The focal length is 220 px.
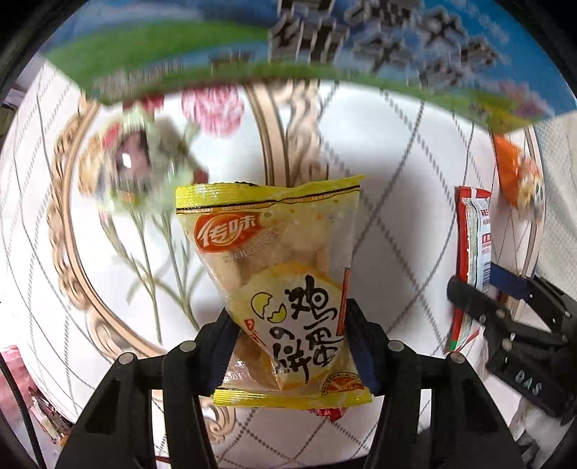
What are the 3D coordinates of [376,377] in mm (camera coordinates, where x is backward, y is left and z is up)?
(-63, -31, -47)

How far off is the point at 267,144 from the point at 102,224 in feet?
0.33

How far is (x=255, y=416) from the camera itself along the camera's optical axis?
118mm

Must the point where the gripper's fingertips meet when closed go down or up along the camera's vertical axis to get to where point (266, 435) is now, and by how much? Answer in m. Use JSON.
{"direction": "down", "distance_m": 0.108}

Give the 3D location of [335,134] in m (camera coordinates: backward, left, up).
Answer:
(-0.097, -0.023, 0.054)

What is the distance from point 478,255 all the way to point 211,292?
173 mm

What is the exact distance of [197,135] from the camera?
0.308 ft

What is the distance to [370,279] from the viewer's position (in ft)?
0.35

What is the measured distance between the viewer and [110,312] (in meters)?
0.10

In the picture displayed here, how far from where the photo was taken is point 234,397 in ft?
0.29

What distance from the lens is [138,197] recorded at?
0.09m

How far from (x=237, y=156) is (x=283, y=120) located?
28mm

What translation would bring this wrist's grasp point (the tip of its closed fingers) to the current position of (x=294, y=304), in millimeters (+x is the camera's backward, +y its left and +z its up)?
(50, -3, 13)

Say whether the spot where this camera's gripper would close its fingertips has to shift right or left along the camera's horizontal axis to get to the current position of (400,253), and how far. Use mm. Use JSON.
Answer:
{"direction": "right", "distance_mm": 59}

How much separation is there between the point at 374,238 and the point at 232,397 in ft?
0.35

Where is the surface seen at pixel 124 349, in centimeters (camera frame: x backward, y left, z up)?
(-10.2, 10.5, -6.7)

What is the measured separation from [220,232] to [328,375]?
0.252 feet

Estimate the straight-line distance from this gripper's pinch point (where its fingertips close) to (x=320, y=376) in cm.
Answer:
5.3

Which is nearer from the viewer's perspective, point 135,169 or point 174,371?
point 174,371

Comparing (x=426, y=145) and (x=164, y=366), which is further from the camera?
(x=426, y=145)

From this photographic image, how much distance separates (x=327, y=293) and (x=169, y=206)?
0.08m

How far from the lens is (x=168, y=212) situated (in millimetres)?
97

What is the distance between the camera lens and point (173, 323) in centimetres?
10.3

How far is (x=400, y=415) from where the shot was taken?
42mm
